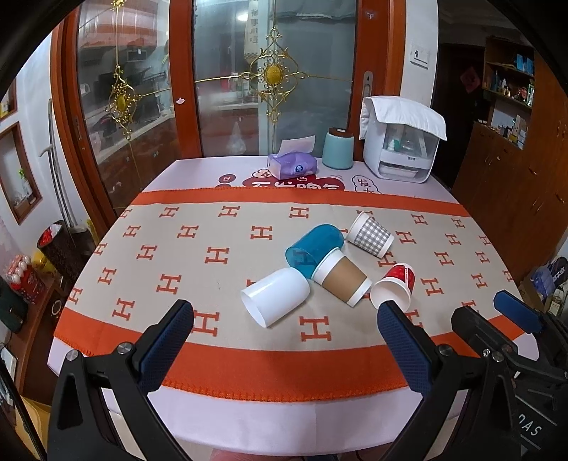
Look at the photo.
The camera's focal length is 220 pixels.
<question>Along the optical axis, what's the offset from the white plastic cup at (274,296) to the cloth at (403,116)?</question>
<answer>0.227 metres</answer>
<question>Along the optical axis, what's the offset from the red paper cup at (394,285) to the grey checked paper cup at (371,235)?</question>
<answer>0.098 metres</answer>
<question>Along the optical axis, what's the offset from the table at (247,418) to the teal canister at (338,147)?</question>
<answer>0.468 metres</answer>
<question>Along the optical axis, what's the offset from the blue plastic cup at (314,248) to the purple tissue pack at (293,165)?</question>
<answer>0.281 metres</answer>
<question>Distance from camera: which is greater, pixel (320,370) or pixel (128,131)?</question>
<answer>pixel (128,131)</answer>
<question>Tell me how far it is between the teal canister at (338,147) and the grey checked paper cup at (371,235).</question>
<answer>0.415 metres</answer>
